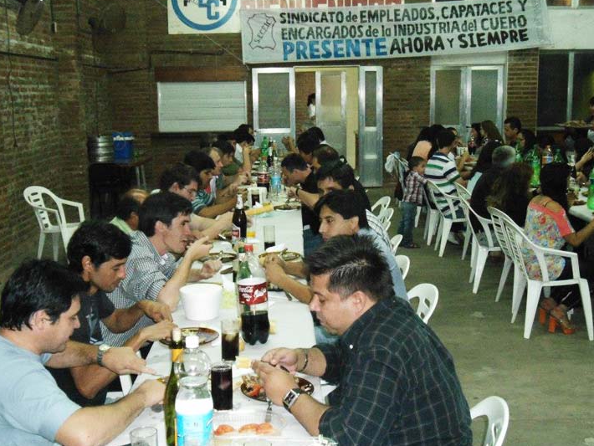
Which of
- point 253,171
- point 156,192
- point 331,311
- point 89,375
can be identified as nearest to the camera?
point 331,311

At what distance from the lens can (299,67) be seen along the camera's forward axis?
12674 mm

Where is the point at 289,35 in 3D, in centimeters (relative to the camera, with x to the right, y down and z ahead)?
(-13, -316, 1216)

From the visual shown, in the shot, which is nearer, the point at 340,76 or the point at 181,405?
the point at 181,405

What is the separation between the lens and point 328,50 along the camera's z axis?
12.3m

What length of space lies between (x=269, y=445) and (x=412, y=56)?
11.3 metres

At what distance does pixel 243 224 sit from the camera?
4936mm

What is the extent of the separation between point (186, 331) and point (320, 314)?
2.94 ft

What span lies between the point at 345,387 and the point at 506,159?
5327mm

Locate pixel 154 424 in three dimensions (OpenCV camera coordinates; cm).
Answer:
(-45, 64, 228)

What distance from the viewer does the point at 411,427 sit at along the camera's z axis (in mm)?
2091

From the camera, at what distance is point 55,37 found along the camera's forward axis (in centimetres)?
920

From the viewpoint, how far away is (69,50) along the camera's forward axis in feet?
30.8

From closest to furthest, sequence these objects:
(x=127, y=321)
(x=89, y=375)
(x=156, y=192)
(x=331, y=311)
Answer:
(x=331, y=311) < (x=89, y=375) < (x=127, y=321) < (x=156, y=192)

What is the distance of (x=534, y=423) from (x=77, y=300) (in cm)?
284

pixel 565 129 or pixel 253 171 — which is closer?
pixel 253 171

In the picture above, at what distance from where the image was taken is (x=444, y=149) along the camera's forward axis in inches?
316

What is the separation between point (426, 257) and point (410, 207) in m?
0.66

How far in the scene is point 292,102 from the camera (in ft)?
42.2

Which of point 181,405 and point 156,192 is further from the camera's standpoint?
point 156,192

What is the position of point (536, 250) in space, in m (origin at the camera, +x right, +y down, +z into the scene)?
(1.72, 0.20, 5.21)

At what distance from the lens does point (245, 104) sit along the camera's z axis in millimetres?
12666

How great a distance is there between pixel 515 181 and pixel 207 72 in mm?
7572
